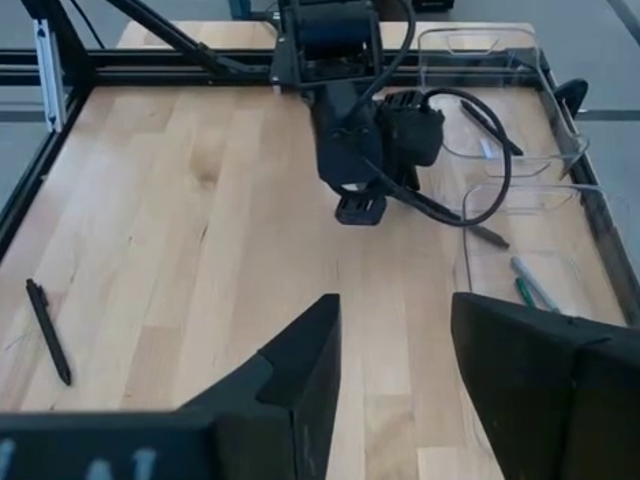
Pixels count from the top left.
camera-nearest of the point at (302,302) and the point at (172,198) = The point at (302,302).
the point at (388,115) depth = 46 centimetres.
the point at (138,318) range from camera = 50 centimetres.
